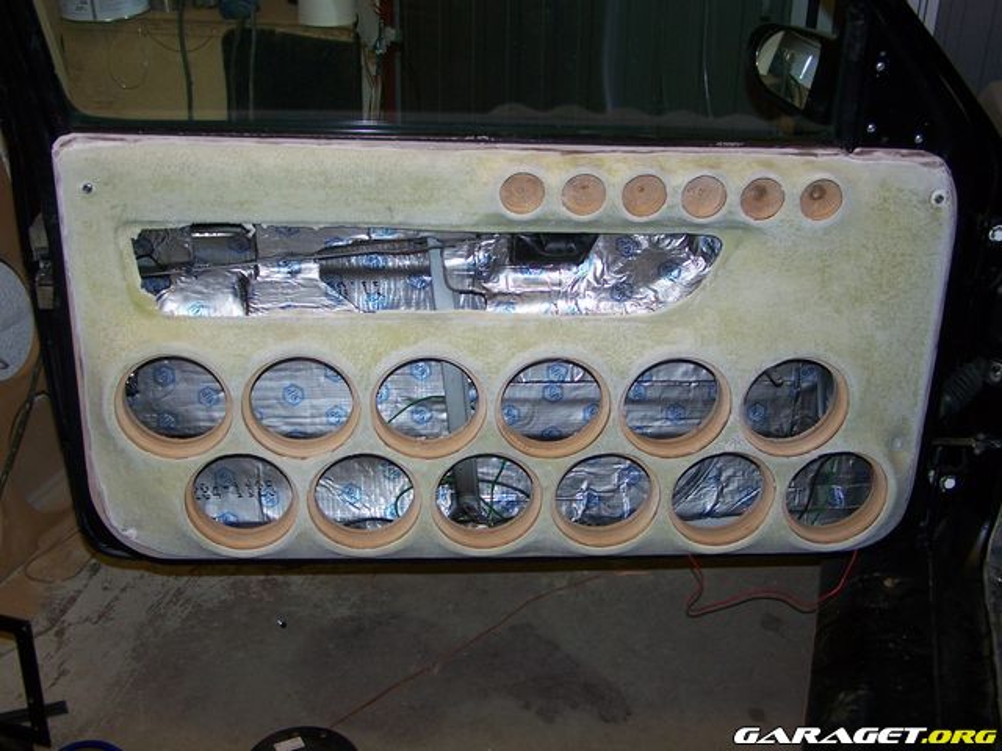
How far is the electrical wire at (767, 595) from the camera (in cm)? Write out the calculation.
Opposite edges: (694, 587), (849, 582)
Actual size ≈ 26.3 cm
Size in the image = sqrt((849 - 694)^2 + (587 - 582)^2) = 155 px
Focal length ≈ 1240 px
Depth = focal length * actual size / size in the image = 1240 * 26.3 / 155 = 210.4 cm
